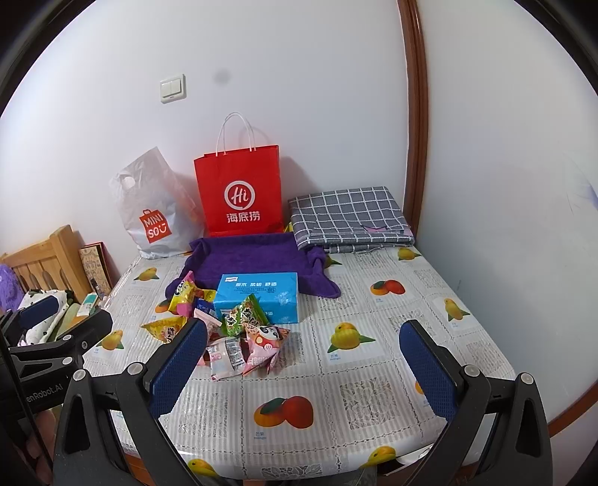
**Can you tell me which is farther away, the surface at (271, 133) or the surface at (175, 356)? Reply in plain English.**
The surface at (271, 133) is further.

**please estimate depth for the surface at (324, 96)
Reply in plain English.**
The surface at (324, 96) sits about 57.9 cm away.

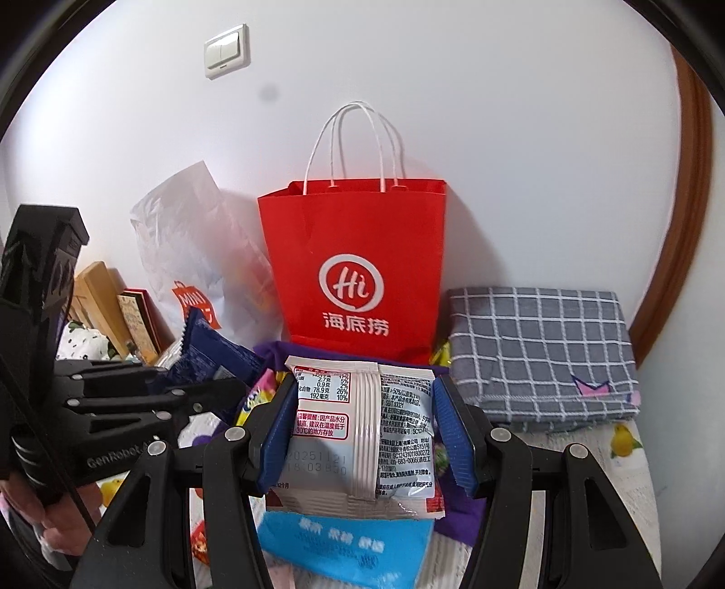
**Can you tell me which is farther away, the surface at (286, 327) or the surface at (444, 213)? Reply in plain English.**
The surface at (286, 327) is further.

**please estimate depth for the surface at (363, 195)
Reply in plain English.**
The surface at (363, 195) sits about 28.5 cm away.

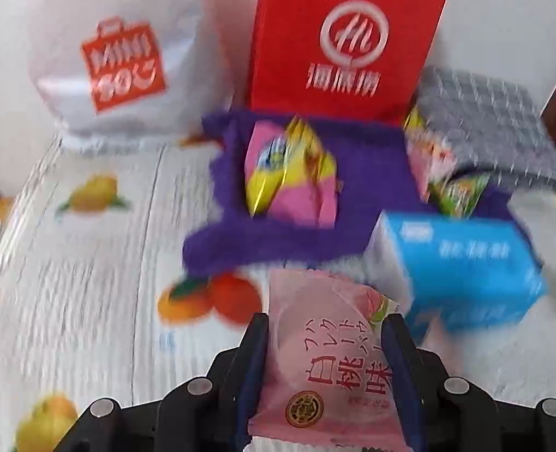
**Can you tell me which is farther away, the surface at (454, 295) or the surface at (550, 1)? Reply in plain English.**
The surface at (550, 1) is further.

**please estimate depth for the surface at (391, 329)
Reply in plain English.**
The surface at (391, 329) sits about 9.8 cm away.

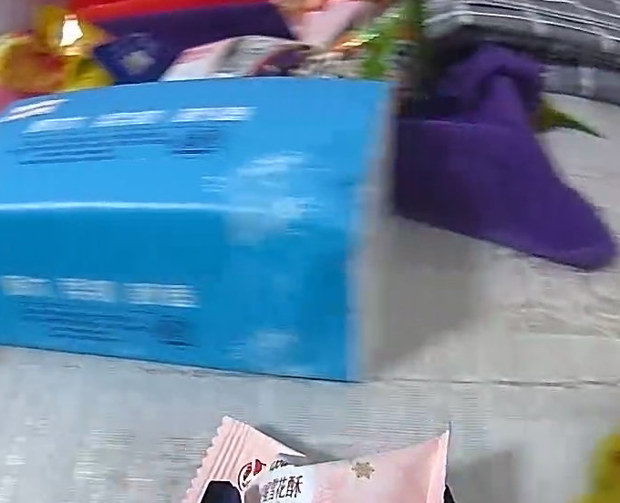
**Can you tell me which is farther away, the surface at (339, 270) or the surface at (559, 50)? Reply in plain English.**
The surface at (559, 50) is further.

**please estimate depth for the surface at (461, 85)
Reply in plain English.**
The surface at (461, 85) sits about 27.7 cm away.

